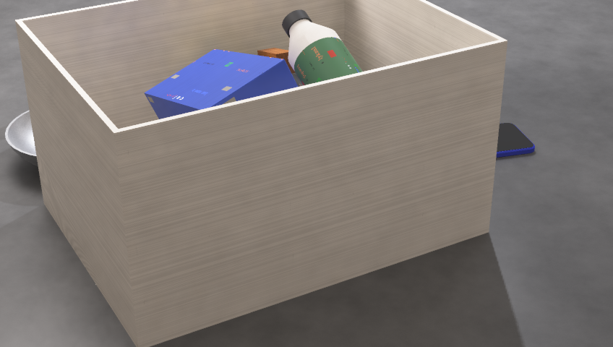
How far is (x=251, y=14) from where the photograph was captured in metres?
1.144

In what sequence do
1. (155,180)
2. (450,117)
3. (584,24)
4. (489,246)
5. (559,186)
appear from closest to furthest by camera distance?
1. (155,180)
2. (450,117)
3. (489,246)
4. (559,186)
5. (584,24)

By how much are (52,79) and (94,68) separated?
147mm

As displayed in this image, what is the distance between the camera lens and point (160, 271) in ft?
2.843

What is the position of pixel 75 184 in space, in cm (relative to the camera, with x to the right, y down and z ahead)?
(-22.4, 1.1, 95.3)

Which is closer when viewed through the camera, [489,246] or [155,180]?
[155,180]

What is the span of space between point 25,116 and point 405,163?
0.530 metres

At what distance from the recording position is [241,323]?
0.925 m

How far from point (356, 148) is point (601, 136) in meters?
0.476

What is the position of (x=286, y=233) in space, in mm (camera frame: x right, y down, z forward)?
(-19, 56, 920)

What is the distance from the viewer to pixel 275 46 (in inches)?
46.44

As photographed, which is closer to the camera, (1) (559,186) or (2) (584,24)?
(1) (559,186)

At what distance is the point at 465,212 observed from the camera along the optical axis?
1031mm

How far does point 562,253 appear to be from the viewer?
1.025 meters

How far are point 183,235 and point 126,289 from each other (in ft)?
0.237

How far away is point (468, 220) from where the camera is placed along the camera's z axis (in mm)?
1037

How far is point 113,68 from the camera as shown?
1.086 metres

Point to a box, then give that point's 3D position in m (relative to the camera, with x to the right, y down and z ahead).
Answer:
(219, 82), at (-0.082, -0.085, 0.922)
